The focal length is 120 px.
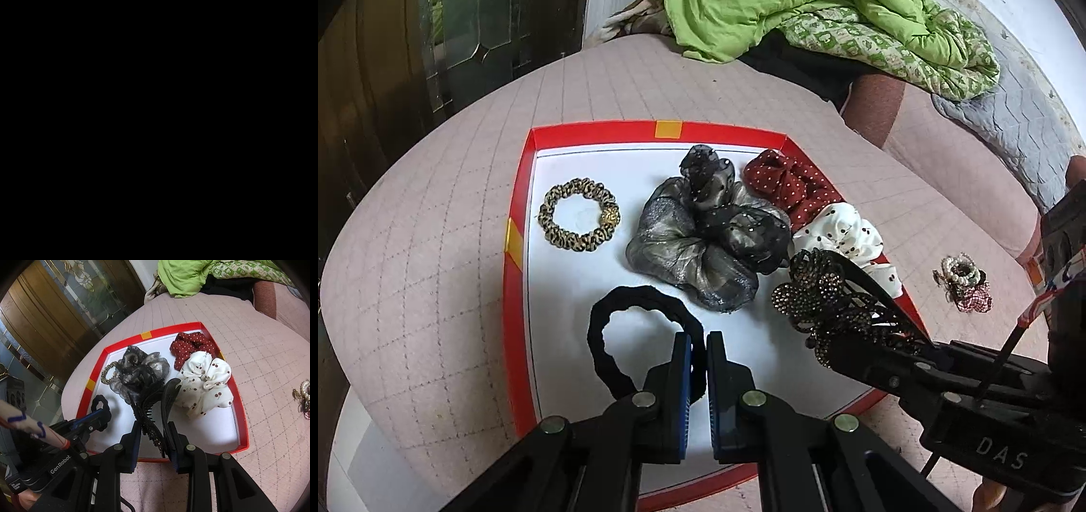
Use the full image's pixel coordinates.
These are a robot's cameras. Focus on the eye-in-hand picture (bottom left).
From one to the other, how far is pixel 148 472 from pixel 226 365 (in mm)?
176

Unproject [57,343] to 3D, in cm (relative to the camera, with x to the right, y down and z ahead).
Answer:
(-61.0, -31.7, 52.1)

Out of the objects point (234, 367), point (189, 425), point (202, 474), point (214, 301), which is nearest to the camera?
point (202, 474)

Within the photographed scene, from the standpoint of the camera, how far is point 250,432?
0.115 metres

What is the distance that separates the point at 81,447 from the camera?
9.9 cm

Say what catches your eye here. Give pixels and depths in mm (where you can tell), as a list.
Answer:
- white floor (266, 415)
- red dotted scrunchie (194, 345): 182 mm
- grey organza scrunchie (135, 369): 170 mm
- white cherry scrunchie (207, 384): 138 mm

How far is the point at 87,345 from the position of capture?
2.278 feet

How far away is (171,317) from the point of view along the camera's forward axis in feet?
1.078

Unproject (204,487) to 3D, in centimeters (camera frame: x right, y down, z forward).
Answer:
(2.6, 4.8, 4.2)

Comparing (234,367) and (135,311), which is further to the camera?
(135,311)

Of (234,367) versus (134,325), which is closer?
(234,367)

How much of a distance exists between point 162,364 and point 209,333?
121mm

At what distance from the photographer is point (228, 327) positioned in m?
0.226

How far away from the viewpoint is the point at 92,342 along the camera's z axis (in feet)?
2.342

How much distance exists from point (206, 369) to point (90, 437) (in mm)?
229

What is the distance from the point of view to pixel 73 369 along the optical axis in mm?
687

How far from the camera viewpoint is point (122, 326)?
0.429 metres

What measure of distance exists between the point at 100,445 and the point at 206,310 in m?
0.462
